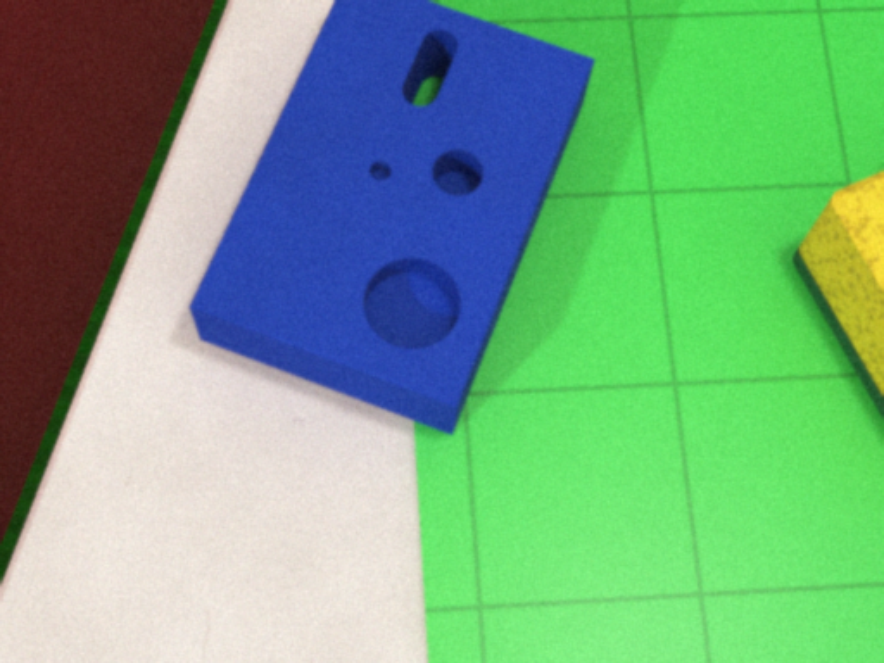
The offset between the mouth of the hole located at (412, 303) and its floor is 0.9cm.
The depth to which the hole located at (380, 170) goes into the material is 0.5cm.
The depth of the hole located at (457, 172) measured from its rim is 1.2cm.
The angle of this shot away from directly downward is 20 degrees.
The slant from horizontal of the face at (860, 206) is 0 degrees.
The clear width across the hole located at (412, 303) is 2.3cm.
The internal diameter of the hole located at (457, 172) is 1.2cm.
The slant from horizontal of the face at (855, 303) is 90 degrees.
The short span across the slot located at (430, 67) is 0.9cm.
